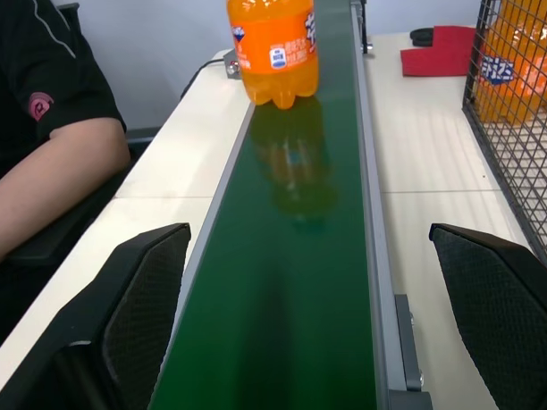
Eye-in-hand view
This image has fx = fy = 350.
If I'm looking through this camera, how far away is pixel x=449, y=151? roughly 31.1cm
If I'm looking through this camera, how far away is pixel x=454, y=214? roughly 25.5cm
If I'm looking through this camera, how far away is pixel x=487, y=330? roughly 7.4cm
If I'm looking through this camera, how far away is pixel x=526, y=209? roughly 24.4cm
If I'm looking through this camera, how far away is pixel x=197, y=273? roughly 16.3cm
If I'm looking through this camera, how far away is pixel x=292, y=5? roughly 24.5cm
